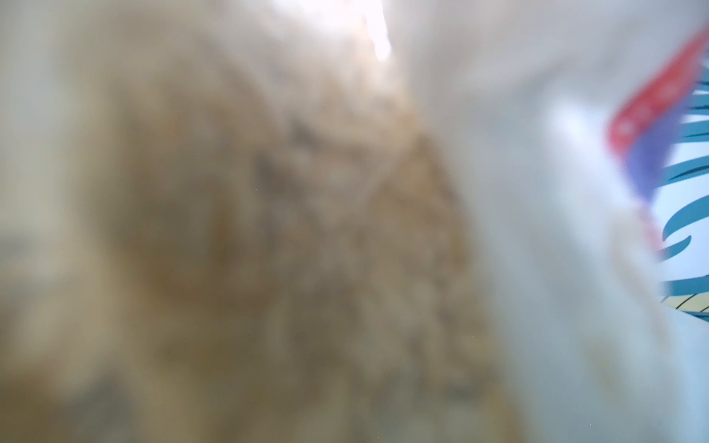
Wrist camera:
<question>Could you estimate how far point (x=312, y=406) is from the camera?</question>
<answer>It's about 0.068 meters away.</answer>
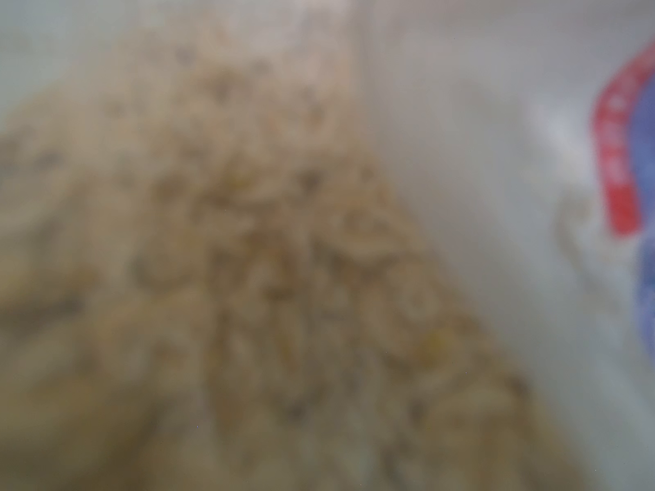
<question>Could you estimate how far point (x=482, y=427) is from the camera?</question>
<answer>It's about 0.076 meters away.</answer>
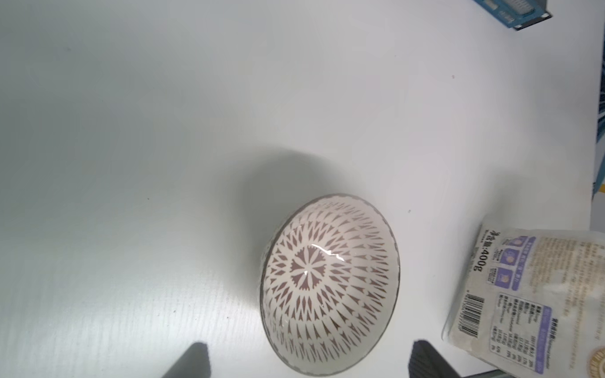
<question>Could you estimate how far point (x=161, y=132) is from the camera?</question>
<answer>It's about 0.202 meters away.</answer>
